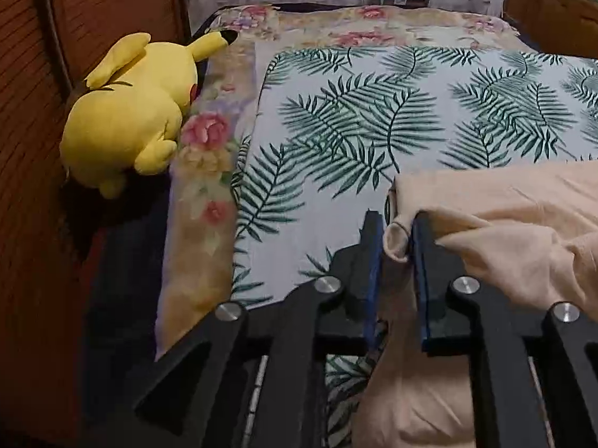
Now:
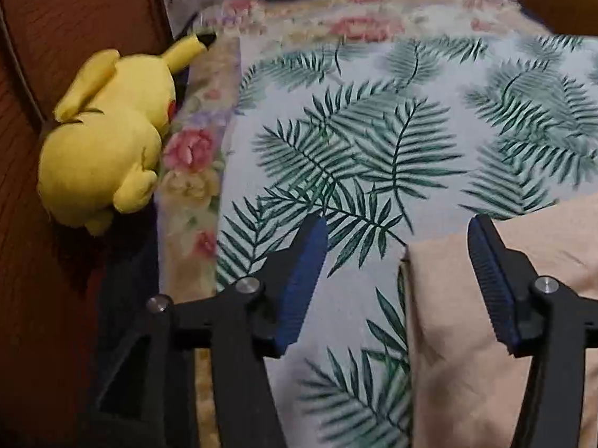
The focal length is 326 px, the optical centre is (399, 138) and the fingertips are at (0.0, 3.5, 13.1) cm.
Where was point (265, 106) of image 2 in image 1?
[288, 84]
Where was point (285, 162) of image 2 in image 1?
[303, 123]
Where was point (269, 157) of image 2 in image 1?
[291, 119]
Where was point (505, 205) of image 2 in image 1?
[474, 164]
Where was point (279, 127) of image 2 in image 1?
[300, 99]
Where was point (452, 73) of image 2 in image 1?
[443, 73]
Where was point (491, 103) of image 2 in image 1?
[472, 96]
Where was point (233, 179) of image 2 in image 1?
[261, 132]
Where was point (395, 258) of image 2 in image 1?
[384, 189]
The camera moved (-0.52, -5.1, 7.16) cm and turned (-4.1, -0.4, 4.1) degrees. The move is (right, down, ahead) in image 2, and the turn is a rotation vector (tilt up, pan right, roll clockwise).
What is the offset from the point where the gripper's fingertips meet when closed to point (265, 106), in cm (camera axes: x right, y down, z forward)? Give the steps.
Match in image 1: (288, 84)
Lens distortion: small
With the camera's turn undone = (288, 84) rotated by (4.1, 0.4, -4.1) degrees = (285, 68)
Disparity in y = 68 - 106 = -38 px
Pixels from centre = 68 - 138 = -70 px
Depth = (focal length * move down - pixels from centre * move ahead) / disparity = (326 * (-5.1) - (-70) * 7.16) / (-38) = (-1662.6 - (-501.2)) / (-38) = -1161.4 / (-38) = 30.6 cm
Right of the camera ~ -13.4 cm
Down from the camera ~ -3.2 cm
From the fingertips = (right, down, depth) - fingertips = (-13.4, -3.2, 30.6) - (0.0, 3.5, 13.1) = (-13.4, -6.7, 17.5) cm
If I closed now, would that point be between the fingertips? no
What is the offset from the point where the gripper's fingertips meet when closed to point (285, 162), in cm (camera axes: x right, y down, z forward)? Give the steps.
Match in image 1: (303, 123)
Lens distortion: small
With the camera's turn undone = (303, 123) rotated by (4.1, 0.4, -4.1) degrees = (303, 106)
Disparity in y = 106 - 162 = -56 px
Pixels from centre = 106 - 138 = -32 px
Depth = (focal length * move down - pixels from centre * move ahead) / disparity = (326 * (-5.1) - (-32) * 7.16) / (-56) = (-1662.6 - (-229.12)) / (-56) = -1433.48 / (-56) = 25.6 cm
Right of the camera ~ -9.4 cm
Down from the camera ~ 2.0 cm
From the fingertips = (right, down, depth) - fingertips = (-9.4, 2.0, 25.6) - (0.0, 3.5, 13.1) = (-9.4, -1.5, 12.5) cm
If I closed now, would that point be between the fingertips? no
